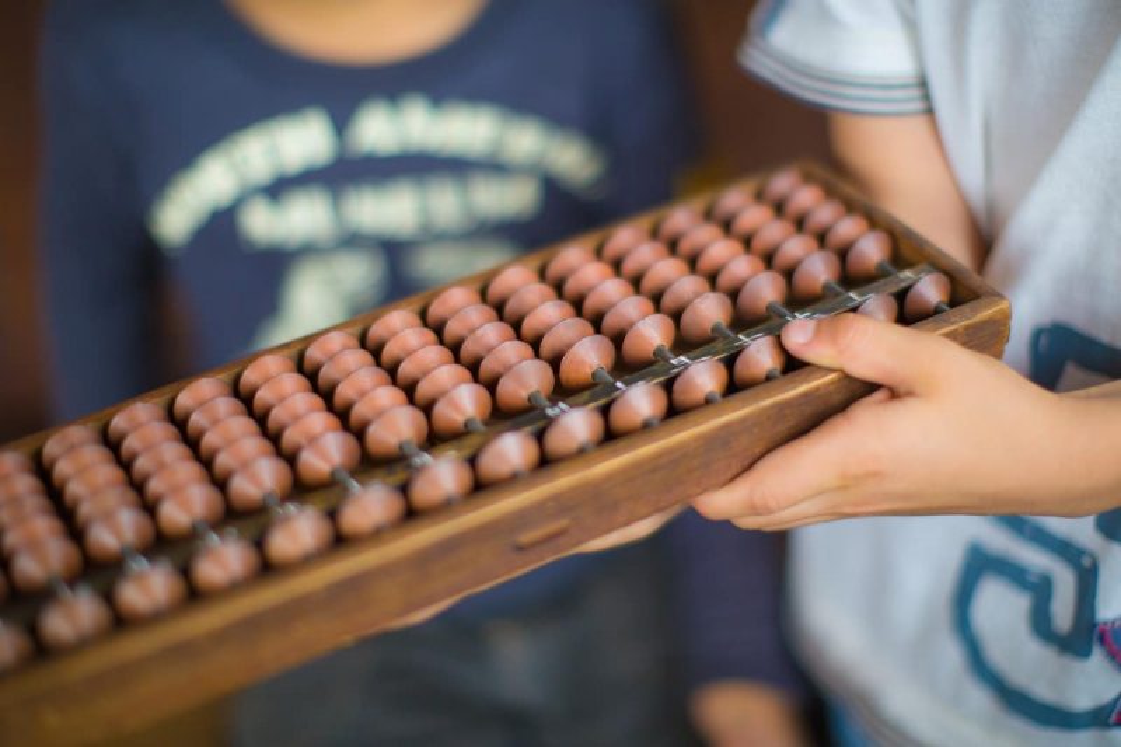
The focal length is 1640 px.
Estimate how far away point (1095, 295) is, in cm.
45.2
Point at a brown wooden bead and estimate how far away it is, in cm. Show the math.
Position in the image: (73, 620)
Edges: (37, 632), (108, 608)
Size in the image = √((108 - 37)² + (632 - 608)²) = 75 px
Actual size ≈ 1.9 cm
Distance from the camera = focal length × actual size / size in the image = 1640 × 1.9 / 75 = 41.5 cm
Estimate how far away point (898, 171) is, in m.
0.511
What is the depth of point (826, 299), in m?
0.490
